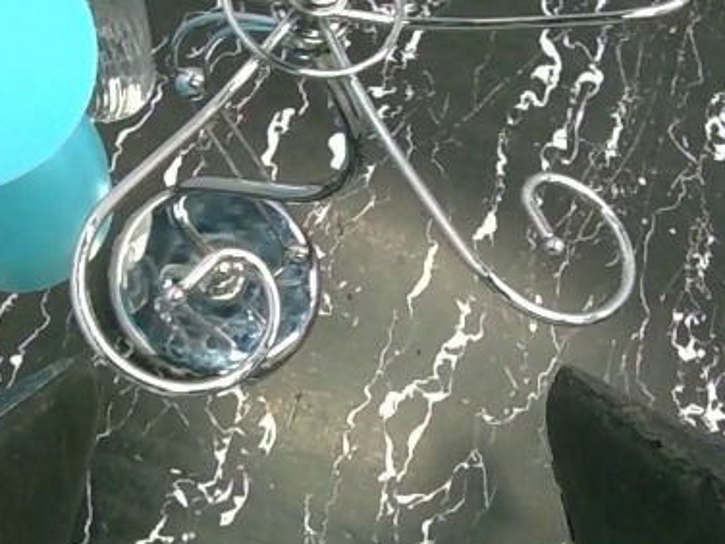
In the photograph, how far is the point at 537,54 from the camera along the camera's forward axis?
2.147ft

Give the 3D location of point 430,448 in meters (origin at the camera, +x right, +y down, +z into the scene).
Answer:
(0.048, 0.124, 0.530)

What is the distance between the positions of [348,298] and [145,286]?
14.3 centimetres

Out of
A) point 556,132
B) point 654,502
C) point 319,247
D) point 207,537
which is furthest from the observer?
point 556,132

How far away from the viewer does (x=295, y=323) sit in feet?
1.68

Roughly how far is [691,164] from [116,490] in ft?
1.75

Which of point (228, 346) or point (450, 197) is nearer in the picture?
point (228, 346)

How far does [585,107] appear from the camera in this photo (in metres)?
0.65

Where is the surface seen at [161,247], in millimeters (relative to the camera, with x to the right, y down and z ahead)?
(-134, -16, 498)

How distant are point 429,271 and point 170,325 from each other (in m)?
0.20

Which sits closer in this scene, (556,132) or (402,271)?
(402,271)

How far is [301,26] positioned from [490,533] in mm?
405

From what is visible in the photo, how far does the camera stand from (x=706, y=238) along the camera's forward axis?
64.7cm

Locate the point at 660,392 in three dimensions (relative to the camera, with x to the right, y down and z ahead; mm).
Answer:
(230, 93, 592)

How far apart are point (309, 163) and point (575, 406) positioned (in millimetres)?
454

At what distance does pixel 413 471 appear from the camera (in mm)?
521

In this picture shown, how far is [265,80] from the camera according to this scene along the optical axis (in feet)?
1.89

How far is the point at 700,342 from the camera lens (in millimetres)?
615

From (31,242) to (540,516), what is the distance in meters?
0.40

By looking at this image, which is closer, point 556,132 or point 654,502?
point 654,502

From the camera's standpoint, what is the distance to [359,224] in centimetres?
56.4

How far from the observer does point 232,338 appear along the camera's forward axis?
0.49 m

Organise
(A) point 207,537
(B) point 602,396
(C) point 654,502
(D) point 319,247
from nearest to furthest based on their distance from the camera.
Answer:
(C) point 654,502 < (B) point 602,396 < (A) point 207,537 < (D) point 319,247
